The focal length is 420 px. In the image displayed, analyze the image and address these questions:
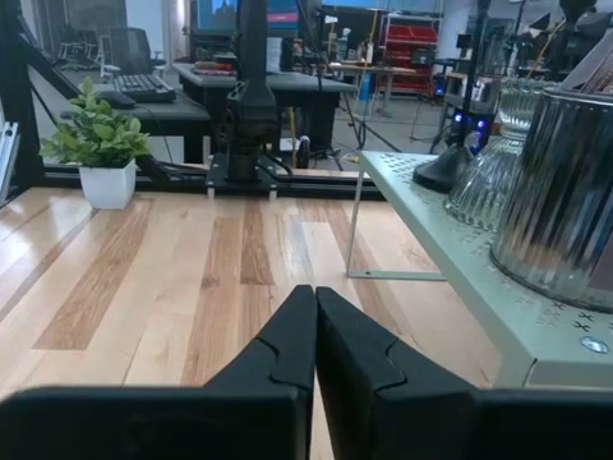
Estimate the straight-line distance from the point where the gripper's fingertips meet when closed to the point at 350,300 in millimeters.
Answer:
357

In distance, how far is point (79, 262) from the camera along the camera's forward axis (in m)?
0.472

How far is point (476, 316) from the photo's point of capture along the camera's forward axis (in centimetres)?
19.8

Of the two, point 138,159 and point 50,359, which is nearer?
point 50,359

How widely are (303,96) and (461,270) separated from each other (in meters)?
1.013

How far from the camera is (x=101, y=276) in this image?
1.473ft

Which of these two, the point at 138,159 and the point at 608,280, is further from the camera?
the point at 138,159

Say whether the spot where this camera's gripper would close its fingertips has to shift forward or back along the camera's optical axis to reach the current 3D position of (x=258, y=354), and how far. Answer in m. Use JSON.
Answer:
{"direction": "back", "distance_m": 0.041}

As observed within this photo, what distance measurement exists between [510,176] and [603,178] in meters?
0.095

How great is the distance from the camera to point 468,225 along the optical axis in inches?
11.01

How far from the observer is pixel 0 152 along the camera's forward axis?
0.604 m

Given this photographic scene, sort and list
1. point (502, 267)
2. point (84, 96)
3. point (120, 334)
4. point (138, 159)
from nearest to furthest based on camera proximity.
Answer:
point (502, 267), point (120, 334), point (84, 96), point (138, 159)

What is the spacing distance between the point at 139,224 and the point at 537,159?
0.519 metres

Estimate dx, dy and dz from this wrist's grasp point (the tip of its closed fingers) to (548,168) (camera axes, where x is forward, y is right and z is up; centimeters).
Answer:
(8.5, 10.6, 4.7)

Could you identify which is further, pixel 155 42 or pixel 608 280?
pixel 155 42

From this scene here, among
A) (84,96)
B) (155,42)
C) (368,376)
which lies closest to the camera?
(368,376)

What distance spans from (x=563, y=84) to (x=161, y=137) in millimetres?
979

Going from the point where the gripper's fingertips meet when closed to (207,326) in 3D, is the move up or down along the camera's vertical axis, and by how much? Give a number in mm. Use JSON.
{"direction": "down", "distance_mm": 74}

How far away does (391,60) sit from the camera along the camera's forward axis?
3.914 m

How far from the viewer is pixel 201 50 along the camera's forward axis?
1400mm

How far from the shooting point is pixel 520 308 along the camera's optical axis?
19.0cm

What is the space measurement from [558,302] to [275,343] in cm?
17.6

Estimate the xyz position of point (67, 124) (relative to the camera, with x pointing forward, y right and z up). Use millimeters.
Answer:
(568, -343, 151)

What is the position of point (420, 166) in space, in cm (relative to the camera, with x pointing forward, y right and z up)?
(36.8, 9.8, 5.5)

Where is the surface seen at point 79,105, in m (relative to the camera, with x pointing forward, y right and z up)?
(0.572, -0.326, 0.179)

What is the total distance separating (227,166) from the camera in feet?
2.357

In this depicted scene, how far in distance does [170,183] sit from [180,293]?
32.3cm
